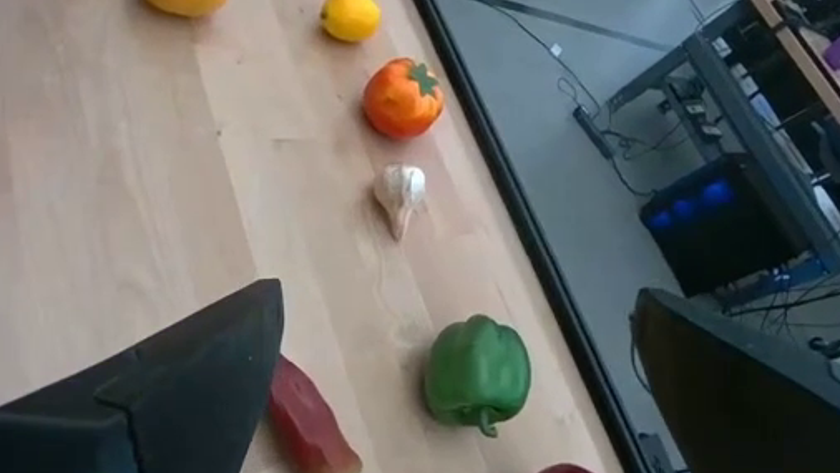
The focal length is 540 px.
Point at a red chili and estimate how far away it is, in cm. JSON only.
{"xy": [311, 429], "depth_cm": 33.9}
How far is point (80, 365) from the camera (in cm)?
31.5
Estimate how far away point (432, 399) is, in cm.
41.0
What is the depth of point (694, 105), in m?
2.852
